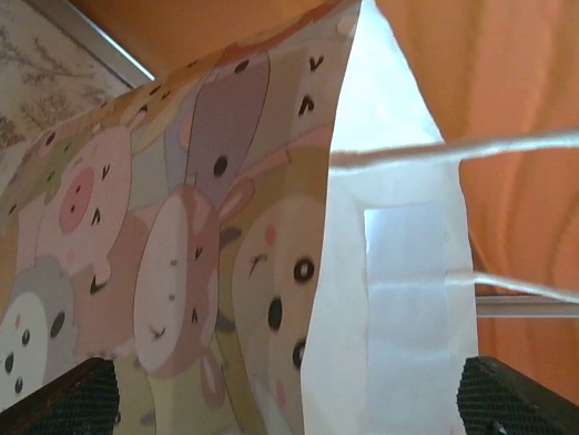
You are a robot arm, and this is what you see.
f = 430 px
**Question:** Estimate how far point (85, 414) lies from point (129, 301) in the physical scene. Report lengths in mm. Leave out the unit.
**Answer:** 49

**Question:** What depth would a depth sensor at the camera report for point (85, 414)? Report lengths in mm. Leave out the unit.
**Answer:** 81

**Question:** Which lies at a shorter distance from the camera: point (129, 301) or point (488, 341)?
**Answer:** point (129, 301)

**Question:** Can you tell me whether point (233, 381) or point (51, 18) is closer to the camera?
**Answer:** point (233, 381)

**Question:** what is distance of point (40, 407) to the camera
Report lengths in mm. Leave out the unit.
**Answer:** 68

**Question:** Guess how far point (576, 315) is from the lens. Report lengths in mm. Leave out the unit.
**Answer:** 799

